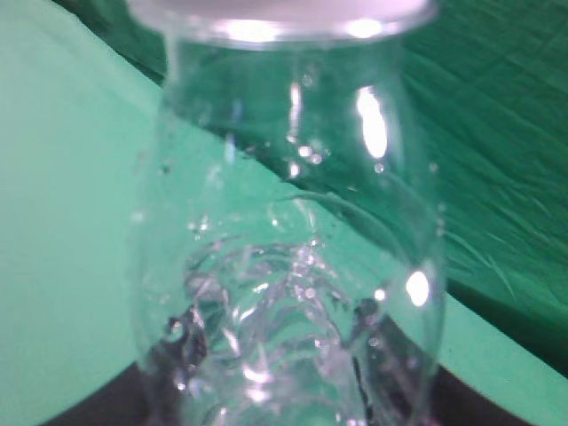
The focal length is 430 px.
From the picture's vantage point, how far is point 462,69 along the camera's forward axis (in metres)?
0.36

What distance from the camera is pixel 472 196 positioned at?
0.41m

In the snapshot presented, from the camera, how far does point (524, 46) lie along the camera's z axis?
13.06 inches

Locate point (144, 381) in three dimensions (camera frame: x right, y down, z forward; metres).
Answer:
(-0.025, 0.032, 0.076)

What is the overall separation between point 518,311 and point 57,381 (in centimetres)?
39.6

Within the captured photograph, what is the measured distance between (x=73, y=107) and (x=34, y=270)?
7.62 inches

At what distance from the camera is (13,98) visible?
43.2 centimetres

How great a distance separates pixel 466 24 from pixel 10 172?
0.39 meters

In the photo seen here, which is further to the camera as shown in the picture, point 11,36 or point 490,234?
point 11,36

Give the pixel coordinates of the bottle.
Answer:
[285,267]

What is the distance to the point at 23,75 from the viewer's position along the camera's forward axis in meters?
0.46

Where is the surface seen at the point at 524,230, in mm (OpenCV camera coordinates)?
(215, 29, 396)

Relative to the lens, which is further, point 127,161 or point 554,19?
point 127,161

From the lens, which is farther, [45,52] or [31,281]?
[45,52]

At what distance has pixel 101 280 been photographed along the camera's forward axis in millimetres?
327

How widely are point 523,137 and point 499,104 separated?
0.03 meters

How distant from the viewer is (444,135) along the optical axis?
0.40m

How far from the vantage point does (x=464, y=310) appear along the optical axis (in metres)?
0.42
